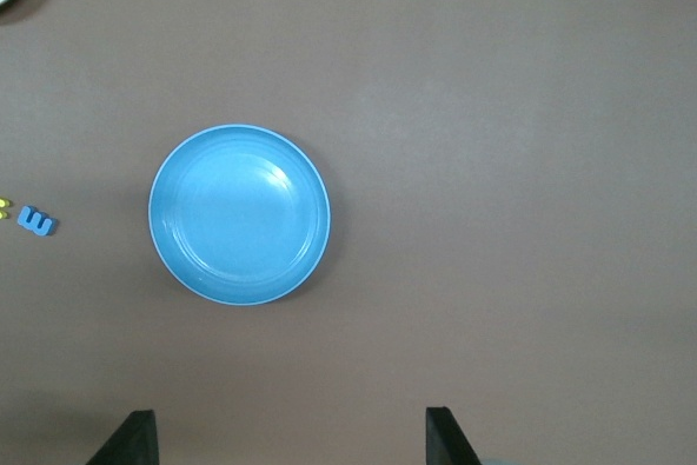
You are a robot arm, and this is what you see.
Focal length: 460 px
Question: How far ahead of your fingertips is the blue plate @ <238, 216>, counting only the way the gripper faces?
A: 359 mm
B: 236 mm
Answer: A

Question: Identify whether the blue plate @ <238, 216> is left or right of the gripper in the image.
A: right
B: left
Answer: B

Question: How far should the fingers shift up or down, in the wrist frame, to be in line with the blue plate @ <238, 216>?
A: down by 56 mm
B: up by 56 mm
Answer: B

